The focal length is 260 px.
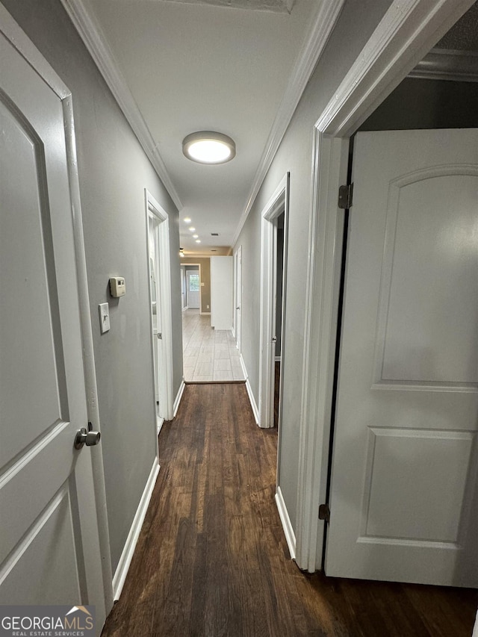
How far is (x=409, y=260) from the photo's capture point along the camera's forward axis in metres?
1.04

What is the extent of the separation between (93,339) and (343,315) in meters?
1.02

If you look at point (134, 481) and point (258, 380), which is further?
point (258, 380)

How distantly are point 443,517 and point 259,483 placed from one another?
109 centimetres

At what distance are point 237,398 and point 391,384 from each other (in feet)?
7.61

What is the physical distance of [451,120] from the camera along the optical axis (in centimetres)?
112

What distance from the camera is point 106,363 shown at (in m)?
1.14

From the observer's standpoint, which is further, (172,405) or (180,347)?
(180,347)

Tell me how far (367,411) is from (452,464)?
0.44m

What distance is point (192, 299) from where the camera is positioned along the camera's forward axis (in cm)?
1447

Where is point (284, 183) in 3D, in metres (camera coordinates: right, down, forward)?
(0.27, -0.80, 1.54)

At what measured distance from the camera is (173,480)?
1.92 metres

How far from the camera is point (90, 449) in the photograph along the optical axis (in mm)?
978

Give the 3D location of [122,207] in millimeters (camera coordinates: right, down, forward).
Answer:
(-600, -571, 1335)

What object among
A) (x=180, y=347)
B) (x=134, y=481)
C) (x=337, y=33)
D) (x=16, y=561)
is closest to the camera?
(x=16, y=561)

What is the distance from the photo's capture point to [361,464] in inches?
46.7

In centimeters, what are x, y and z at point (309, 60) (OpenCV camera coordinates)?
(28, -104, 105)

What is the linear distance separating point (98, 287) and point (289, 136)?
1.30 metres

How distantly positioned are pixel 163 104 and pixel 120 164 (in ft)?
1.33

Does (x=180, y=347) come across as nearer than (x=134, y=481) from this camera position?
No

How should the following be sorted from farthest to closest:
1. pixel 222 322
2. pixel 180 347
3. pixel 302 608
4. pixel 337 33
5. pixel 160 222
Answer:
pixel 222 322 > pixel 180 347 > pixel 160 222 > pixel 302 608 > pixel 337 33

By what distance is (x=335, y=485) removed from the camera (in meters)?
1.21

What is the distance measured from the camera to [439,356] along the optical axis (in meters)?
1.08
